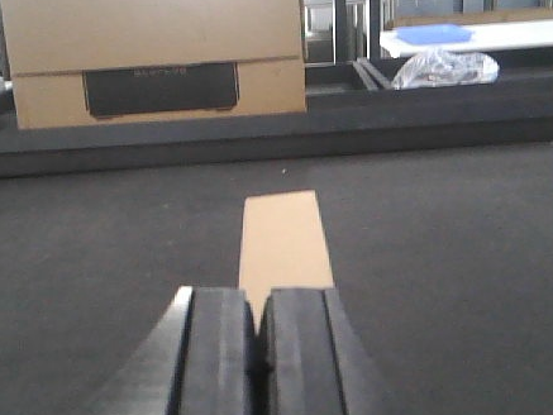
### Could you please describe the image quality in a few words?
Slightly soft and low resolution

### In terms of depth, which comes first from the camera: pixel (109, 227) or pixel (268, 306)? Answer in a sentence.
Of pixel (268, 306) and pixel (109, 227), the one nearer the lens is pixel (268, 306).

### how far apart the dark printed panel at (162, 91) and pixel (268, 306)
Answer in a sentence.
Measured point to point, the dark printed panel at (162, 91) and pixel (268, 306) are 0.911 meters apart.

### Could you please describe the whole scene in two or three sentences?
Two dark gripper fingers point forward over a dark grey surface, with a flat tan rectangular piece lying just ahead of them. Behind it, a black raised edge runs across the view, with a large cardboard box at the left. At the upper right there is some crumpled clear plastic and a blue item on a white surface.

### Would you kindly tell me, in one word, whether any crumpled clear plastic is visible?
Yes

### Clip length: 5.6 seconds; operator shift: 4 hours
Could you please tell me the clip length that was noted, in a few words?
5.6 seconds

